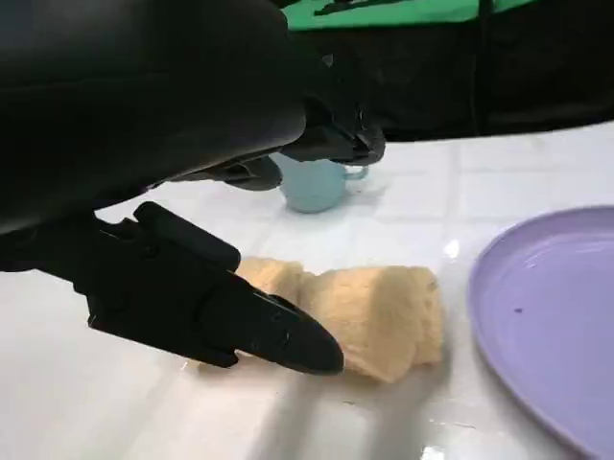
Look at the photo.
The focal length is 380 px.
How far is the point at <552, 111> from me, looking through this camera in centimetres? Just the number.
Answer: 74.4
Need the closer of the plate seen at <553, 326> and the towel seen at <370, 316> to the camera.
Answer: towel
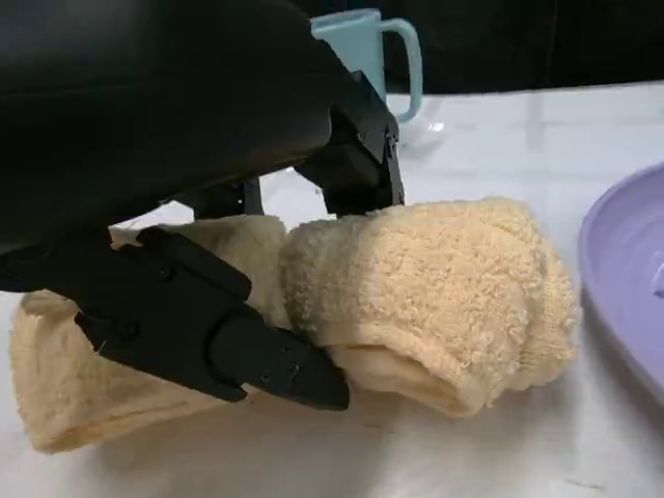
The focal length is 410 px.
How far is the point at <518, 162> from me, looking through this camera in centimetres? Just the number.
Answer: 27.8
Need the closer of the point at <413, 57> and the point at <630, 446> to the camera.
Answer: point at <630, 446>
